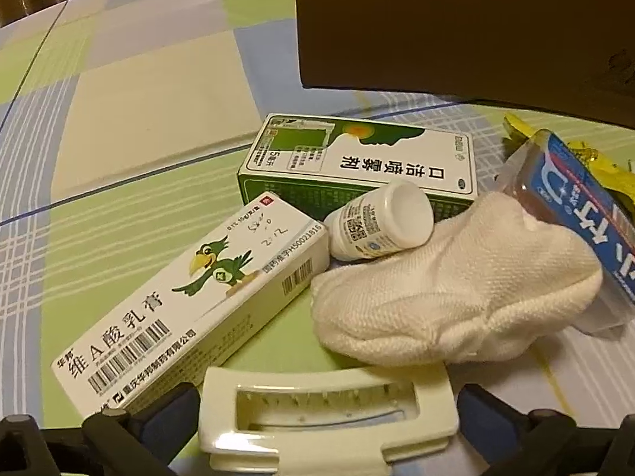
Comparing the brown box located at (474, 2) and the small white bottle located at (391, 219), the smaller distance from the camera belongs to the small white bottle.
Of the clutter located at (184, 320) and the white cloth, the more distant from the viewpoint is the clutter.
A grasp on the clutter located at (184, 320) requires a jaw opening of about 45 mm.
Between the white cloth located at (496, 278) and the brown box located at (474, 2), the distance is 198 mm.
